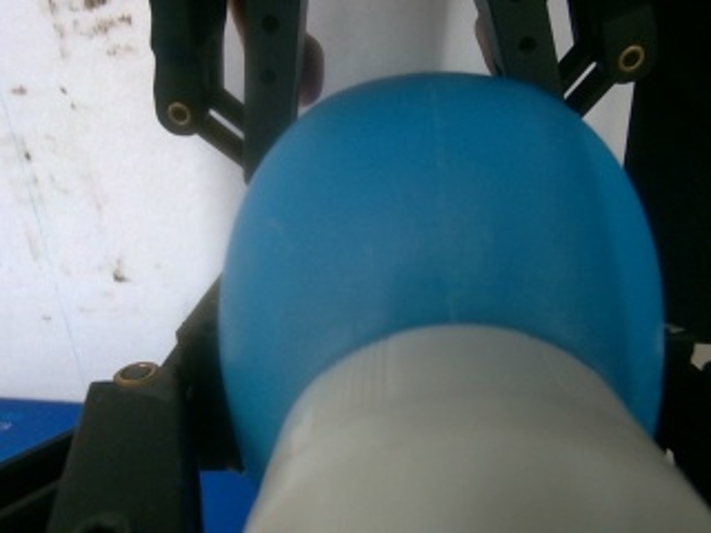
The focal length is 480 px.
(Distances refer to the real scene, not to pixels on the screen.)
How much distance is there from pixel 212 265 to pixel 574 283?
21.4cm

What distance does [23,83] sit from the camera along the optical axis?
9.31 inches

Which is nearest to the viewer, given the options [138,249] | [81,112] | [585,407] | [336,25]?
[585,407]

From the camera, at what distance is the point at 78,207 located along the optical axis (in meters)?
0.256

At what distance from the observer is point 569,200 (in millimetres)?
78

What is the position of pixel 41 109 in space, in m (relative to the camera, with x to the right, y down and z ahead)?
(-0.156, -0.078, 0.240)

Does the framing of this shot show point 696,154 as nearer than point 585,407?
No

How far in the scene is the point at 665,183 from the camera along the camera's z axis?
12.55 inches

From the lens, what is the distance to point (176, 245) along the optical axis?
257 mm

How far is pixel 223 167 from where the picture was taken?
0.786 feet

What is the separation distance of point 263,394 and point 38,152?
23.5 cm

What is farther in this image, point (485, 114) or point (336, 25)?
point (336, 25)

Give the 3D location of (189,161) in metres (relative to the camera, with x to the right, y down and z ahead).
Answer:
(-0.082, -0.052, 0.240)

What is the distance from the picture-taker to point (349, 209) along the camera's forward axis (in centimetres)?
7.7

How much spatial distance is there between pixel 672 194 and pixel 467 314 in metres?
0.320

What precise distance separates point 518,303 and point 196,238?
212mm

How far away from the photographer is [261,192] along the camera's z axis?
0.086m

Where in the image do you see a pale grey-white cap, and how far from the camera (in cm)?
(467, 443), 5.2 cm
